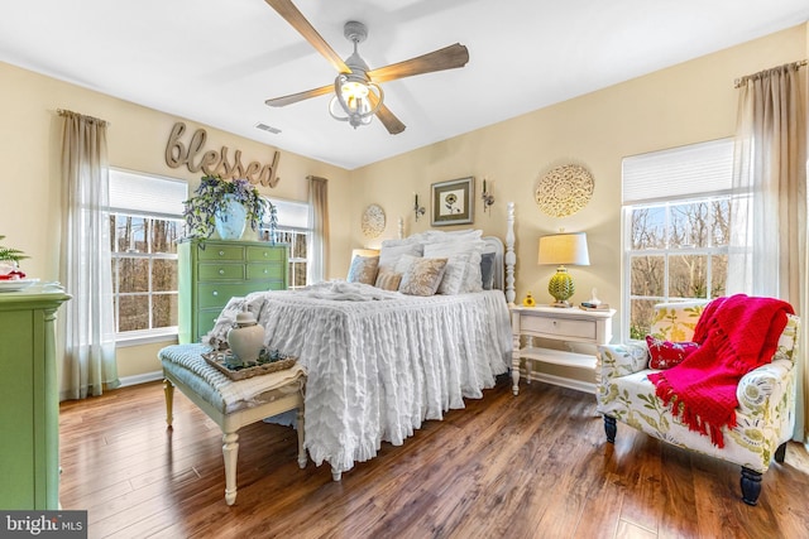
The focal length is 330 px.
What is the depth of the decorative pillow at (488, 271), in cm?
341.2
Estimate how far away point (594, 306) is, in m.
2.838
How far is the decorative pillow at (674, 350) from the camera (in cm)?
218.9
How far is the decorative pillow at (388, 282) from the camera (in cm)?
316.6
